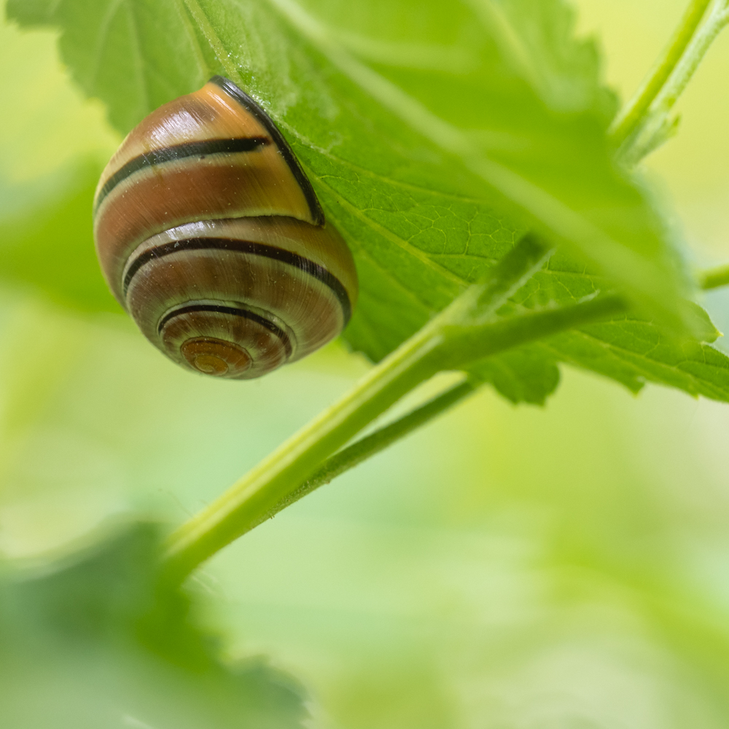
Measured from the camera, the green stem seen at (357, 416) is 3 in away.
